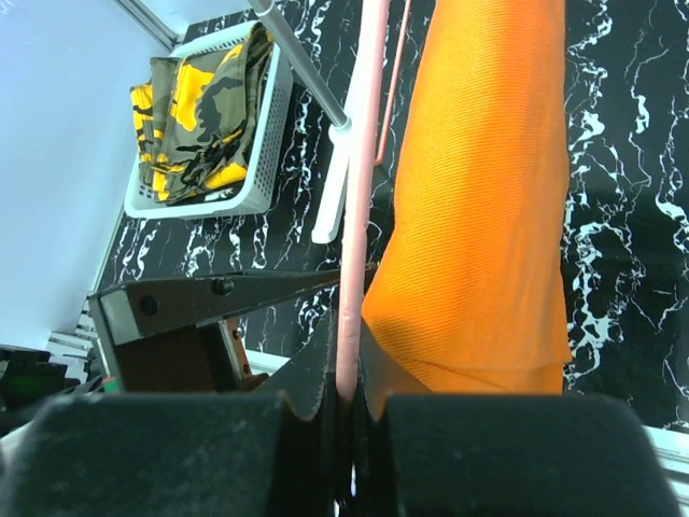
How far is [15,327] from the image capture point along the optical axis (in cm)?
79.2

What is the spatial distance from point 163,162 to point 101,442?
74.6cm

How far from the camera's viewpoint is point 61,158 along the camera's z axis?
84.0cm

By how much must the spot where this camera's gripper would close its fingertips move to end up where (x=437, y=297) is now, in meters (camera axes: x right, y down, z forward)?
(0.035, -0.007, 0.007)

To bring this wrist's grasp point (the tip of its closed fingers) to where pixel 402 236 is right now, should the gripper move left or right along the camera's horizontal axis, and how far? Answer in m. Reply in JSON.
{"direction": "right", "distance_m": 0.023}

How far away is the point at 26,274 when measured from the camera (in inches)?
31.47

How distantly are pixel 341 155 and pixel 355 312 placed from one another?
57.1 cm

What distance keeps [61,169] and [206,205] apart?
17.44 inches

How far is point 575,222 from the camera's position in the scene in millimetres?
496

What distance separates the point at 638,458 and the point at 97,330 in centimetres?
16.4

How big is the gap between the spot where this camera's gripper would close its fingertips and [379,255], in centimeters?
44.8

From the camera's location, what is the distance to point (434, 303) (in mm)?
157

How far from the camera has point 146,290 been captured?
15.4cm

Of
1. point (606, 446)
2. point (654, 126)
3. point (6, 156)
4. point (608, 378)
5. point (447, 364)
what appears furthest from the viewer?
point (6, 156)

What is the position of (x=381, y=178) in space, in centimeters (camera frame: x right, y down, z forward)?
(4.9, -12.7, 63.0)

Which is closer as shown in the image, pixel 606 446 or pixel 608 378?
pixel 606 446

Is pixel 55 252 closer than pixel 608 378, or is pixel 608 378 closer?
pixel 608 378

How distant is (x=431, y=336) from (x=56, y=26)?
3.326 ft

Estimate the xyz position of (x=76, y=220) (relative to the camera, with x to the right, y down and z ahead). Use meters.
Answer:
(-0.570, -0.090, 0.876)

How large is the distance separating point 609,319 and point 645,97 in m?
0.278

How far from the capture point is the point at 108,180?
3.055 feet

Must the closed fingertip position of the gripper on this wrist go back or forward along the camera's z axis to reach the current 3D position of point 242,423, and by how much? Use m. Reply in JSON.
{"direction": "back", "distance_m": 0.111}

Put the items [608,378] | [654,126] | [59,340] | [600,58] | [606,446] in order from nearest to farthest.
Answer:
[606,446], [608,378], [654,126], [600,58], [59,340]

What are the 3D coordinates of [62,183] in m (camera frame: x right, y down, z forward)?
(-0.580, -0.161, 0.846)

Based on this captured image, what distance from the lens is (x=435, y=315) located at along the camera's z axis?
0.513ft

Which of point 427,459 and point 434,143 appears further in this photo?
point 434,143

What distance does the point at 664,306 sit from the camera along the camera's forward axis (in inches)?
17.11
